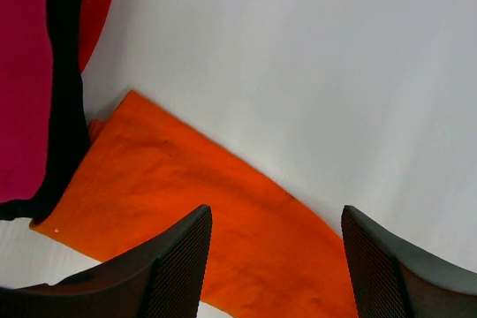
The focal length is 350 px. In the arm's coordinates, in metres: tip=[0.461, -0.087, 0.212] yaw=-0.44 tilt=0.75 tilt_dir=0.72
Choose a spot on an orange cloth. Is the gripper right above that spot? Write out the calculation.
Orange cloth: pixel (277, 276)
Going straight down, the gripper lands at: (205, 151)
Gap right in the picture ~ 0.072 m
Gap up in the picture ~ -0.142 m
Picture right, in the arm's axes = (cos(yaw), sin(yaw)) = (cos(-0.44), sin(-0.44)) = (0.905, -0.426)
Picture up, in the arm's axes = (-sin(yaw), cos(yaw)) = (0.426, 0.905)
Move = gap right * picture right + gap up * picture up = 0.072 * (0.905, -0.426) + (-0.142) * (0.426, 0.905) = (0.005, -0.159) m
Goal = tip + move = (0.461, -0.087) + (0.005, -0.159) = (0.466, -0.246) m
Distance to move = sqrt(0.005**2 + (-0.159)**2) = 0.159 m
Lined up (within 0.02 m)? 0.159 >= 0.02, so no
